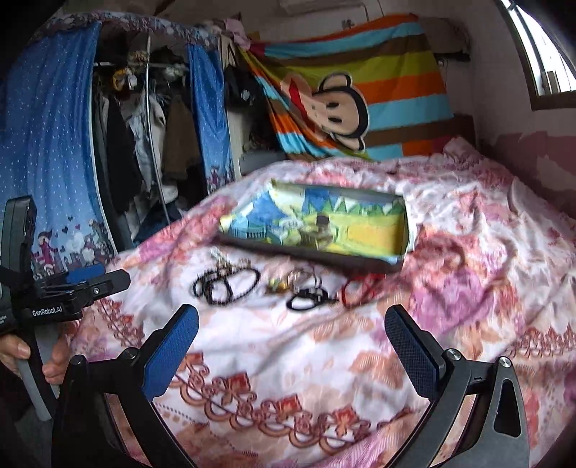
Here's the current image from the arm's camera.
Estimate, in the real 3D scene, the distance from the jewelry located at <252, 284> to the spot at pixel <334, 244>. 0.162 m
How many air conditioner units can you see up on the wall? One
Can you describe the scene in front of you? You are facing a bed covered with a pink patterned sheet, with a shallow picture-lined box and some jewelry-like items lying on it. A colorful striped cloth with a cartoon face hangs behind the bed, and clothes hang between blue curtains on the left. A hand holding a dark device is visible at the left edge.
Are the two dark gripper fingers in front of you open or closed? Open
